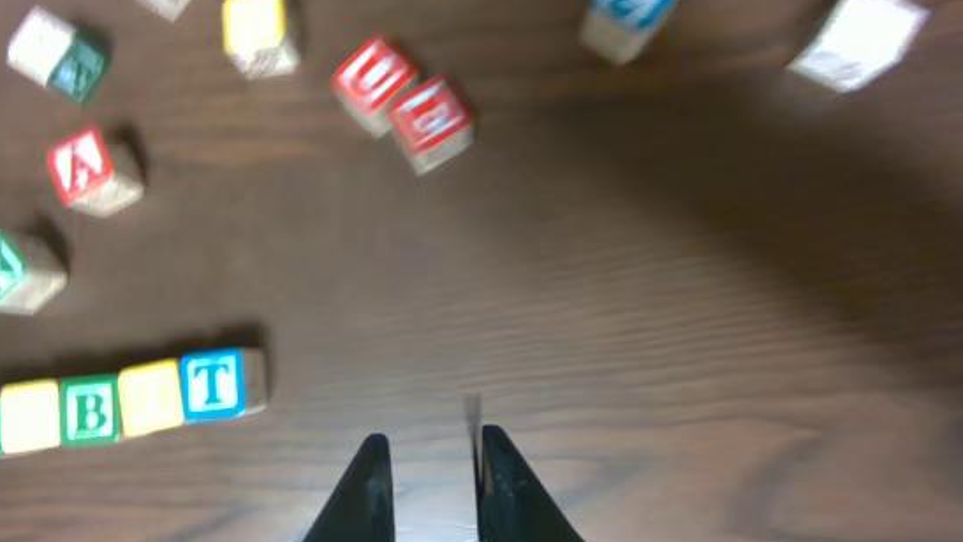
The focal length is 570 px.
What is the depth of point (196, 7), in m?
0.330
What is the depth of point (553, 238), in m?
0.291
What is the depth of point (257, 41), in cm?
29.0
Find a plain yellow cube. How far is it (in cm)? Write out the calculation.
Pixel: (152, 412)
Opposite edges: (147, 365), (154, 430)
Size in pixels = √((154 − 147)² + (430 − 365)²) = 65 px
Actual size ≈ 3.0 cm
Depth = focal length × actual size ÷ size in pixels = 570 × 3.0 ÷ 65 = 26.3 cm
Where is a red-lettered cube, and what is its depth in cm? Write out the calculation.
Pixel: (379, 74)
Opposite edges: (350, 112), (404, 58)
Size in pixels = √((404 − 350)² + (112 − 58)²) = 76 px
Actual size ≈ 3.7 cm
Depth = focal length × actual size ÷ size in pixels = 570 × 3.7 ÷ 76 = 27.8 cm
